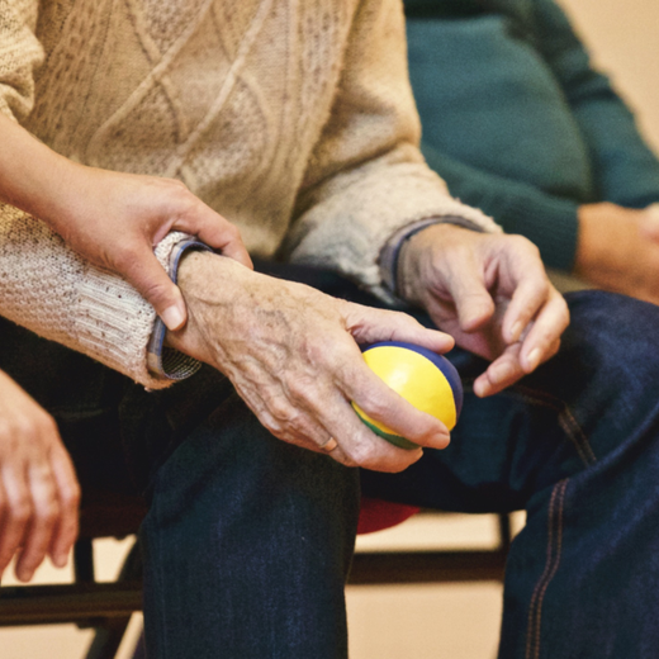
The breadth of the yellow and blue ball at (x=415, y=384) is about 6 cm.
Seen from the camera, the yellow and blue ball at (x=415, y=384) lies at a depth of 57 cm.
